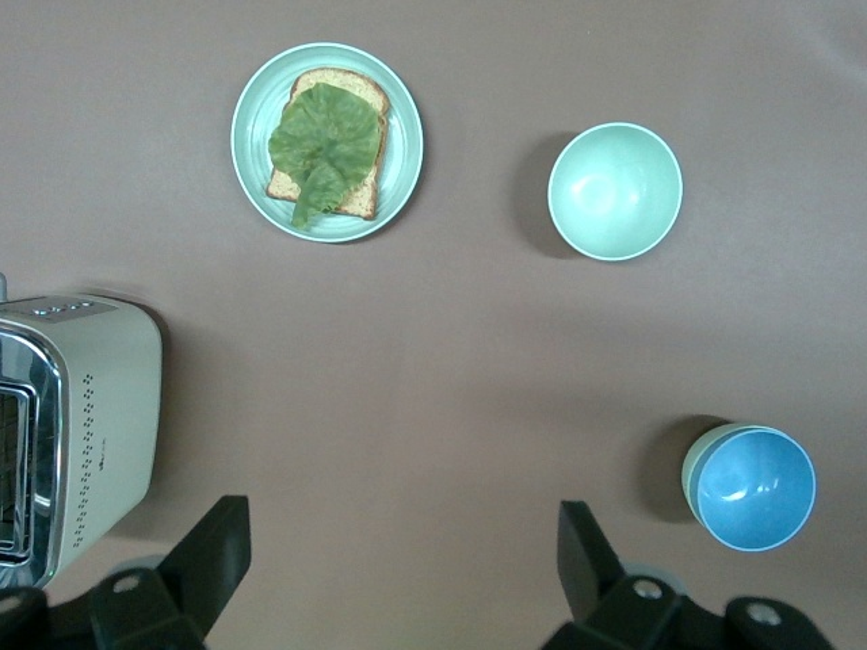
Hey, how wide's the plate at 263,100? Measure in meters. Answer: 0.200 m
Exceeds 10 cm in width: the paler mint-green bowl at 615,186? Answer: yes
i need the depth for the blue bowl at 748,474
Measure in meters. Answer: 0.607 m
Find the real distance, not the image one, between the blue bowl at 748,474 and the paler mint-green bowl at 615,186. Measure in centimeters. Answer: 36.8 cm
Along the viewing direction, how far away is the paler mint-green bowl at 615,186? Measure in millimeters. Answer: 562 mm
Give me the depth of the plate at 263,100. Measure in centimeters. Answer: 54.4 cm
